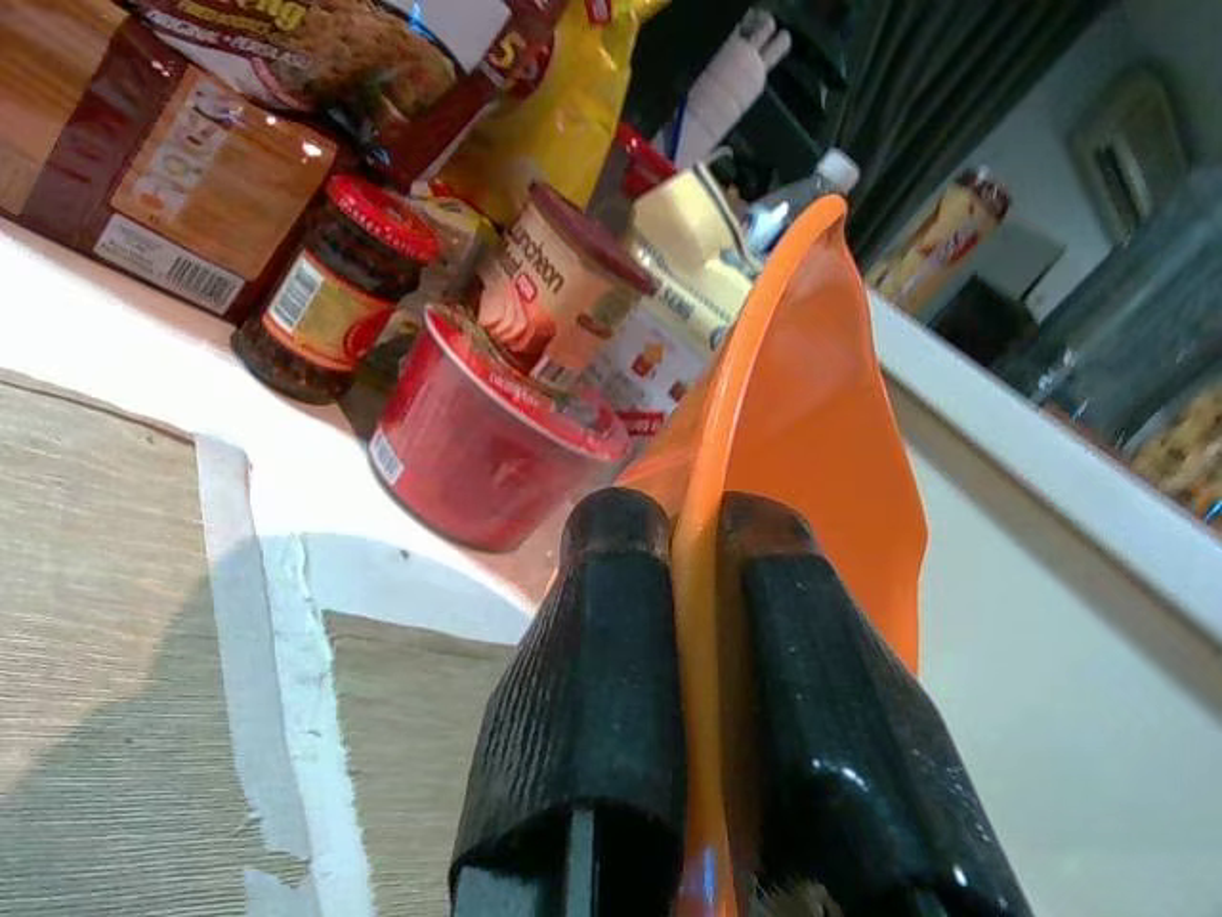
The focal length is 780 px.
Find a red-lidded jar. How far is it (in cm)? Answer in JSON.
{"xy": [367, 247], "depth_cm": 37.9}
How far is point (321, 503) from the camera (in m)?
0.355
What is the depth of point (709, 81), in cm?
64.5
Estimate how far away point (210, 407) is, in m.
0.354
